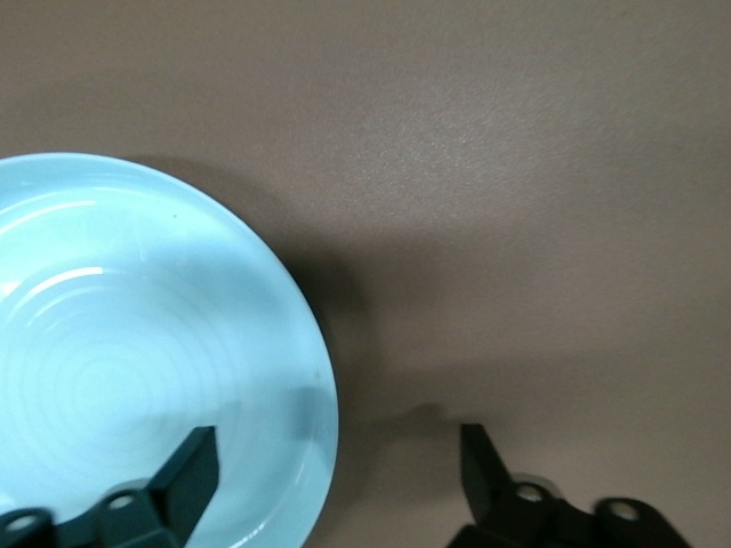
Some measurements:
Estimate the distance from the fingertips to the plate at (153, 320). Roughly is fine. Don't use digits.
Eight centimetres
